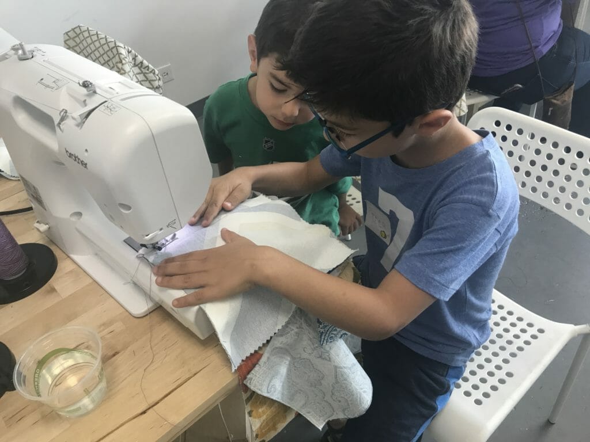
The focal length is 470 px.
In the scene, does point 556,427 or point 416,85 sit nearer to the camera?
point 416,85

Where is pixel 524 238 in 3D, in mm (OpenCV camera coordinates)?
(979, 75, 2002)

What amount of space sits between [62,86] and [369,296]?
0.56m

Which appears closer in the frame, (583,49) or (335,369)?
(335,369)

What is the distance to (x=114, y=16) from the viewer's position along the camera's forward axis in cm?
220

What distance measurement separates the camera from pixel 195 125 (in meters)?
0.66

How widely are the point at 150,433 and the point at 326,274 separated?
0.33m

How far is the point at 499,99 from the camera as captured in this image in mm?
2162

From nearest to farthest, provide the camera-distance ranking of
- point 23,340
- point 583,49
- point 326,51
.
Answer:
point 326,51 → point 23,340 → point 583,49

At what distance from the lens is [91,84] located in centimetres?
68

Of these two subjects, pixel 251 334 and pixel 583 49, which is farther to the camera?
pixel 583 49

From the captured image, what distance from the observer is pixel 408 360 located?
928mm

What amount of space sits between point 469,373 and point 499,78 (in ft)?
4.71

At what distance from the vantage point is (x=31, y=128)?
0.77 meters

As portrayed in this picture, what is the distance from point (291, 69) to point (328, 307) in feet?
1.16

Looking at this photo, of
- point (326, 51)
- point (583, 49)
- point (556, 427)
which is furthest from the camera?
point (583, 49)

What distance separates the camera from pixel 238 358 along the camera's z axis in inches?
26.3

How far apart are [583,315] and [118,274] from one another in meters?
1.61

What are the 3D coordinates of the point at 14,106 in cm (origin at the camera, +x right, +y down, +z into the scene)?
(-46, -19, 78)

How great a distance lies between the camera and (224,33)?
8.87 ft

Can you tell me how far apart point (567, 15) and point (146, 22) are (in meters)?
2.20

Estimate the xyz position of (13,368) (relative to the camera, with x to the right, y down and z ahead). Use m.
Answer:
(-0.42, 0.22, 0.70)

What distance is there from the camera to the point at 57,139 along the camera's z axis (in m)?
0.71
